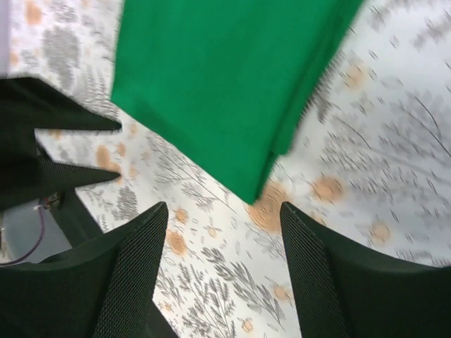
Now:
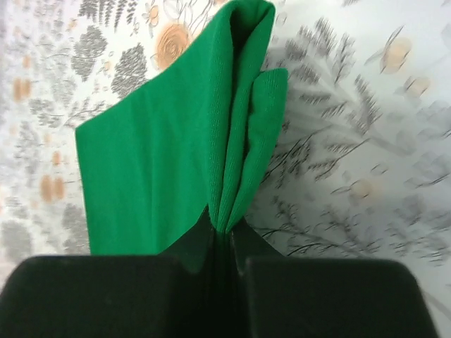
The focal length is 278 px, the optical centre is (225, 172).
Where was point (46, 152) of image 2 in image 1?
out of view
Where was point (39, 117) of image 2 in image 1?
out of view
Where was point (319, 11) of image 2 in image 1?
out of view
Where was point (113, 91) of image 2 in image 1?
out of view
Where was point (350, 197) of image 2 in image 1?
out of view
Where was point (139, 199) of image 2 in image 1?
out of view
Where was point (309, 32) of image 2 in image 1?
out of view
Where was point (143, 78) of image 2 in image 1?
out of view
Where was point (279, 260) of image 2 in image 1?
on the gripper
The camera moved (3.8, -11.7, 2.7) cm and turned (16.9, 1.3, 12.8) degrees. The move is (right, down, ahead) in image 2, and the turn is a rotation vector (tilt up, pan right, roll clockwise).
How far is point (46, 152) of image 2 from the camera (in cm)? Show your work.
Same point in image 1: out of view, so can't triangulate
Estimated depth ≈ 37.8 cm
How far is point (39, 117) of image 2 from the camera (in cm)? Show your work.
Same point in image 1: out of view, so can't triangulate
Estimated depth ≈ 38.7 cm
